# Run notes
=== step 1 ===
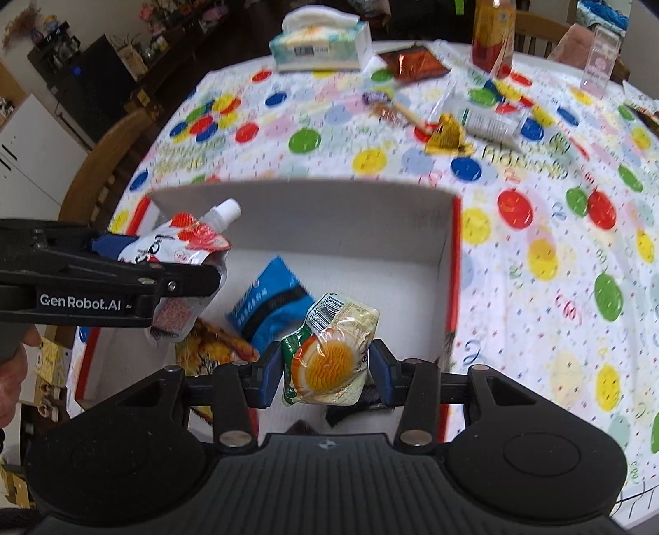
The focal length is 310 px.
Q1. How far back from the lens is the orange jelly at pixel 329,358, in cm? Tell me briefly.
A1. 13.1 centimetres from the camera.

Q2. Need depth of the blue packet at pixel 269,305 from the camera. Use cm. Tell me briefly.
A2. It's 26.0 centimetres away.

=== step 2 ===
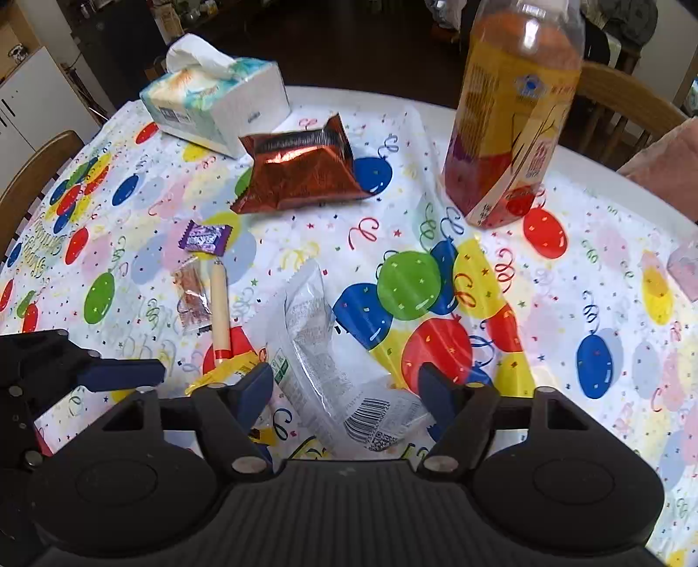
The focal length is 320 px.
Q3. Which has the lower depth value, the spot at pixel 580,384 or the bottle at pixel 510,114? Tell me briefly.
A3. That's the bottle at pixel 510,114.

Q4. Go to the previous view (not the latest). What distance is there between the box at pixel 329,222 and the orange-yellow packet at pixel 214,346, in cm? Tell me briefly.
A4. My estimate is 13.9 centimetres.

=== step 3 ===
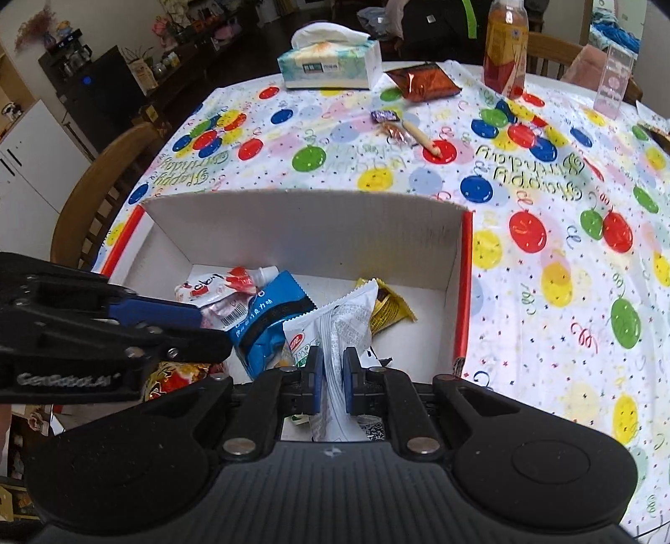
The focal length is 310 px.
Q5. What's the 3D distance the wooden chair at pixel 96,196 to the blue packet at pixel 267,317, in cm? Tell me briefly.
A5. Close to 58.4 centimetres.

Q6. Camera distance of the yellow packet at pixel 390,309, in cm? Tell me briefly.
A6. It's 24.7 centimetres away.

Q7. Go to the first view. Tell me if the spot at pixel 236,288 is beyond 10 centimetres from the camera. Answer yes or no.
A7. Yes

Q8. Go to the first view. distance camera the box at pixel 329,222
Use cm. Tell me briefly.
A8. About 25.6 centimetres from the camera.

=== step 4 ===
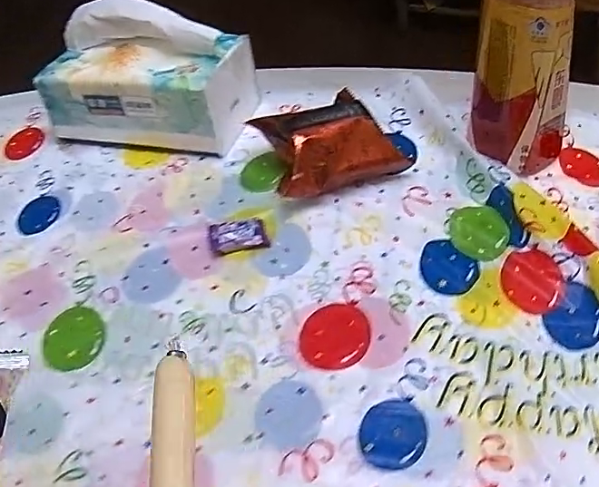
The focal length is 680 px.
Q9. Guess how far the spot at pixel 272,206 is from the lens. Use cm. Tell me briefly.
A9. Close to 48.7 centimetres.

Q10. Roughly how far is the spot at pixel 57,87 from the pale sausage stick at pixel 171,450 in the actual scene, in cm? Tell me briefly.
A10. ~44.4 centimetres

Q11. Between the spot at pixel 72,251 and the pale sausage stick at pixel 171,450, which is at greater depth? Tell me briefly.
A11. Farther: the spot at pixel 72,251

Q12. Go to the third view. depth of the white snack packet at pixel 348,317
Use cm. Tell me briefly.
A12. 14.1 centimetres, roughly.

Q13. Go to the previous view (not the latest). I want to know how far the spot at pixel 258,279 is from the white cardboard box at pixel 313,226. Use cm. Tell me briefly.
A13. About 8.3 centimetres, straight-line.

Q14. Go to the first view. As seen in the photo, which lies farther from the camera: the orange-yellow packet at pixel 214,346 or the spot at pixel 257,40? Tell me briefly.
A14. The spot at pixel 257,40 is the more distant one.

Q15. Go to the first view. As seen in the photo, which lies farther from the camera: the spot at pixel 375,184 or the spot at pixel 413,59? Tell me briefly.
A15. The spot at pixel 413,59 is more distant.

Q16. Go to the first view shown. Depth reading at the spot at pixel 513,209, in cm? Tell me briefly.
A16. The depth is 28.4 centimetres.

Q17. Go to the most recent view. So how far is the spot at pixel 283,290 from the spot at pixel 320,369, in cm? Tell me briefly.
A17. 6.5 centimetres or so.

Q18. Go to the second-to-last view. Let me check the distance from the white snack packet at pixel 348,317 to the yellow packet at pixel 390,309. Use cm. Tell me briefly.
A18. The distance is about 11.3 centimetres.

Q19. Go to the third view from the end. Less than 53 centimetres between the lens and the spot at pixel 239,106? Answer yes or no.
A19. Yes

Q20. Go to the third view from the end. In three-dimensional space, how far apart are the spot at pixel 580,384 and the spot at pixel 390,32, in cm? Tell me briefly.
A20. They're about 245.9 centimetres apart.

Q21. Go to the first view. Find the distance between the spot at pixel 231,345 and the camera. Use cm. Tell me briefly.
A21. Estimated at 23.1 centimetres.

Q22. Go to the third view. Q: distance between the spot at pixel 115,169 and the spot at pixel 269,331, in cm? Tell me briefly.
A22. Roughly 62.2 centimetres.

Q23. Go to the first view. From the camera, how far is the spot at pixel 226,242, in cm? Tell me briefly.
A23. Roughly 18.3 centimetres from the viewpoint.

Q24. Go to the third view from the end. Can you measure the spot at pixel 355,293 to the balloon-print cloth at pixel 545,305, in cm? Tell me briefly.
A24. About 13.4 centimetres, straight-line.

